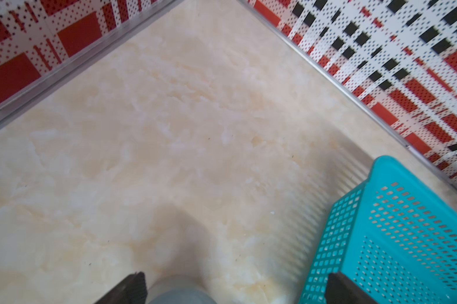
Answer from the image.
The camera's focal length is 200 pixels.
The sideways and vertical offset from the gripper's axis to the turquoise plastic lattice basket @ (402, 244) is 11.2 inches to the right and 6.5 inches down.
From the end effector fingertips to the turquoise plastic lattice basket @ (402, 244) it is 14.8 inches.
